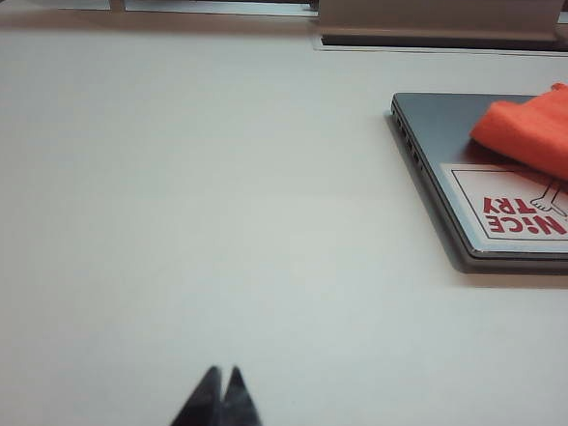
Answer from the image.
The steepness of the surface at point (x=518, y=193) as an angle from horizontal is 1°.
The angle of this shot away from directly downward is 51°.
